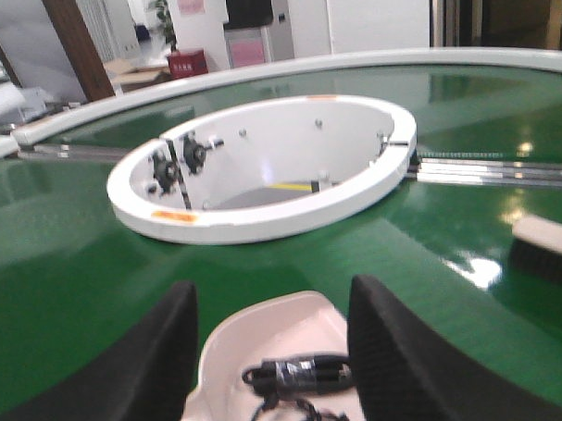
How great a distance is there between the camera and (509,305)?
18.97 inches

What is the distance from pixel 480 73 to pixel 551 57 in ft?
0.552

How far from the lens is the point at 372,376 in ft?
0.333

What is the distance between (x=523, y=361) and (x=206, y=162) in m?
0.861

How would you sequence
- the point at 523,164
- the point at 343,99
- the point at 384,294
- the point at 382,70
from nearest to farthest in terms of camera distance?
the point at 384,294 < the point at 523,164 < the point at 343,99 < the point at 382,70

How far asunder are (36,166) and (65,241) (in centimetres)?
47.6

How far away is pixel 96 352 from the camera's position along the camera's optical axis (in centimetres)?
51.1

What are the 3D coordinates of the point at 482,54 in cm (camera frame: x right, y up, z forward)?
(59.3, 46.1, 134.6)

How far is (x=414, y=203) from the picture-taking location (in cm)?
69.0

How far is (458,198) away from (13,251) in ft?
2.311

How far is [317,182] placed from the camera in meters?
1.219

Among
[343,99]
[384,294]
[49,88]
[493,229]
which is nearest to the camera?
[384,294]

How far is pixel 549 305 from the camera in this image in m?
0.474

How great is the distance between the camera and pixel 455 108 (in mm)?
1047

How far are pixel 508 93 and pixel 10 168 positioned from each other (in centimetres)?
122.5

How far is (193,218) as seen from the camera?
2.185ft

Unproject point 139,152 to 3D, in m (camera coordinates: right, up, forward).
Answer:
(-0.303, 0.125, 0.969)

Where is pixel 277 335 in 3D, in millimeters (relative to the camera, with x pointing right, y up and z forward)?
(-4, -130, 480)

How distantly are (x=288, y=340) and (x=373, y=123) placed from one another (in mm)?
666

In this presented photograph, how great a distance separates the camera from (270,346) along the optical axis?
47.0 centimetres

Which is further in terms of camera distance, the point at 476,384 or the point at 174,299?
the point at 174,299

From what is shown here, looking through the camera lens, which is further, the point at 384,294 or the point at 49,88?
the point at 49,88

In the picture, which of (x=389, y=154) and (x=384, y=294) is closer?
(x=384, y=294)
